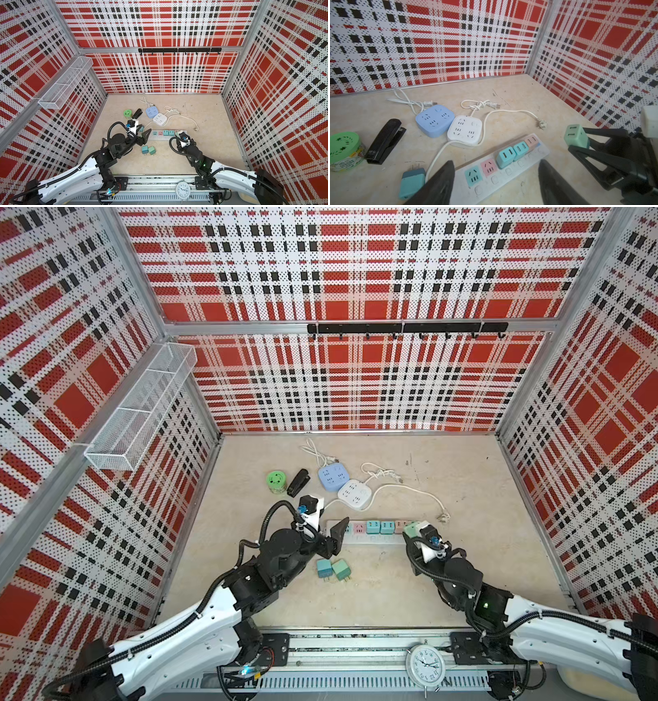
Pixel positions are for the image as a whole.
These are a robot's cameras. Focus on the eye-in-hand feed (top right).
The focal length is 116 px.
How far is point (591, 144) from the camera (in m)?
0.239
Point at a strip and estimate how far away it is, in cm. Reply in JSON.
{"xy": [523, 162], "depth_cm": 32.1}
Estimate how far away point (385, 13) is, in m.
0.383
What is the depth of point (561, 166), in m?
0.369
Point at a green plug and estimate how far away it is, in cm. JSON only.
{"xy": [575, 136], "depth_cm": 21.0}
